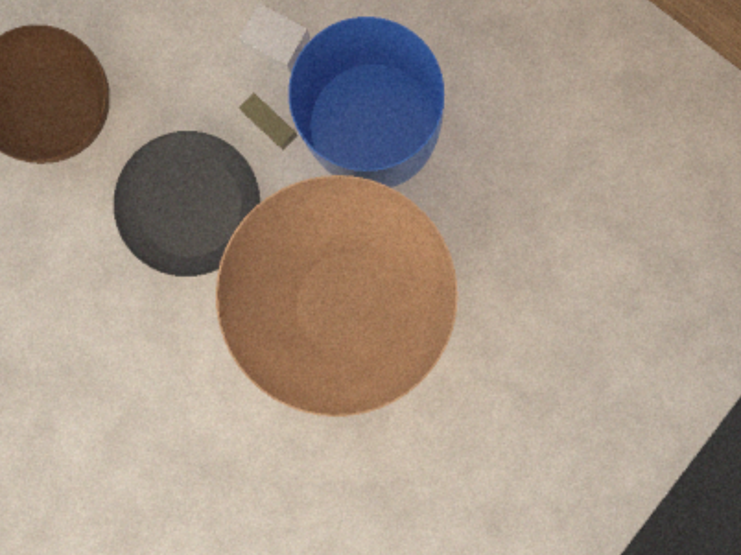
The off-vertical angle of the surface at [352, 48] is 3 deg.
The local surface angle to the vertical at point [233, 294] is 14 deg.
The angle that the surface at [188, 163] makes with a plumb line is 88 deg.
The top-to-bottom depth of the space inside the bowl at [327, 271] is 4.9 in.
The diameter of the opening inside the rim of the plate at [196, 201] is 6.4 in.
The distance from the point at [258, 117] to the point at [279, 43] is 3.3 in.
